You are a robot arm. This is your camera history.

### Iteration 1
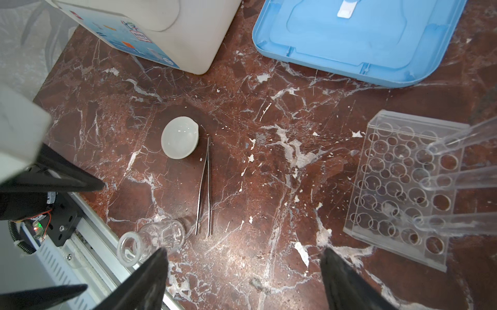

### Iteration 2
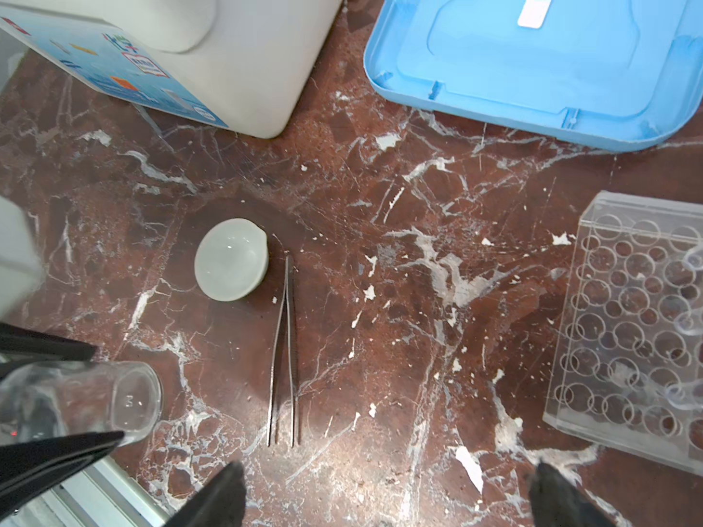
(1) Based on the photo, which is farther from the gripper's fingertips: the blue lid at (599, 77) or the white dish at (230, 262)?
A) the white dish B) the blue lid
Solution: B)
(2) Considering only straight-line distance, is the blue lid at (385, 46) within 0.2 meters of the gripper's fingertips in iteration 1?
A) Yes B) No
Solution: B)
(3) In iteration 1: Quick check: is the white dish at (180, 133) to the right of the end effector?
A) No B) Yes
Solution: A)
